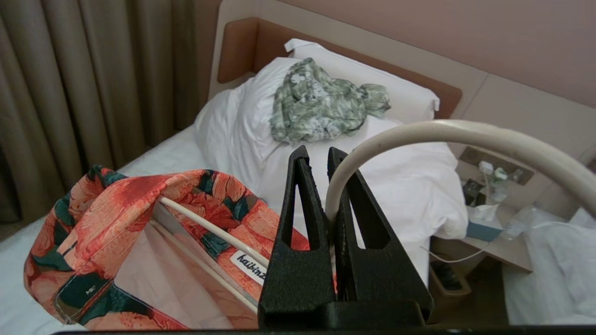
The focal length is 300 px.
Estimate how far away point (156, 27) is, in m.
1.676
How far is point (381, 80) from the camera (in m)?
1.361
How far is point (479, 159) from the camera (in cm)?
158.1
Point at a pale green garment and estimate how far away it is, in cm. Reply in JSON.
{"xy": [321, 104], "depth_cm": 99.0}
